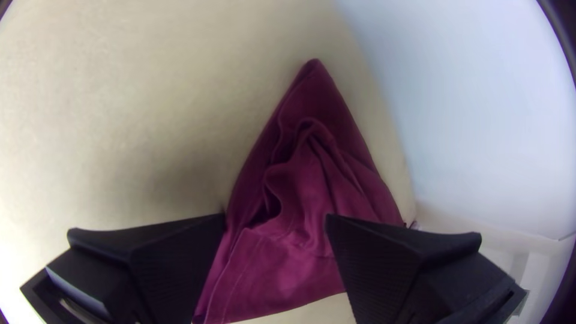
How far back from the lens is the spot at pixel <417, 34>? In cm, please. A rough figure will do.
21 centimetres
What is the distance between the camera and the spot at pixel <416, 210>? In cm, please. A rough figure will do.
59 centimetres
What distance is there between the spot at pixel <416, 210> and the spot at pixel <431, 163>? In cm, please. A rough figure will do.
17 centimetres
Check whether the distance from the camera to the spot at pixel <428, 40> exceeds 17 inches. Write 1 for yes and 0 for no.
0
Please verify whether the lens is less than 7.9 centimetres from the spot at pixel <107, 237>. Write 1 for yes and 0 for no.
1
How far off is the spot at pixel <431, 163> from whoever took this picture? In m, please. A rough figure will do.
0.53 metres
